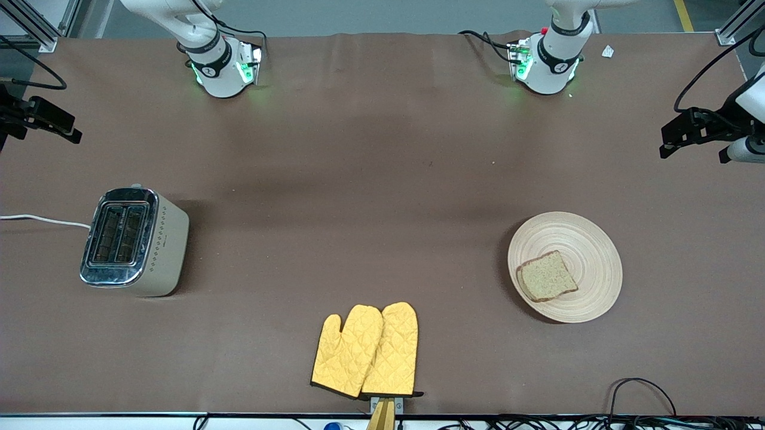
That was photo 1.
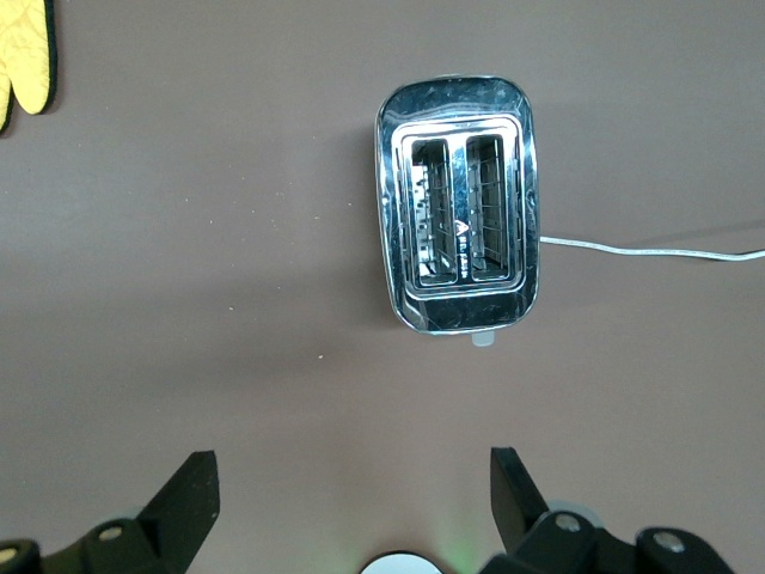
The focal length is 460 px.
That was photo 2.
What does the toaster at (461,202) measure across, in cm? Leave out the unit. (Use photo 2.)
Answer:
15.5
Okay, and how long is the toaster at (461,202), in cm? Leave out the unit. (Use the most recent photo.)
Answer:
24.6
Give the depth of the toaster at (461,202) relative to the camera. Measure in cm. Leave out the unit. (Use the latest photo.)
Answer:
44.7
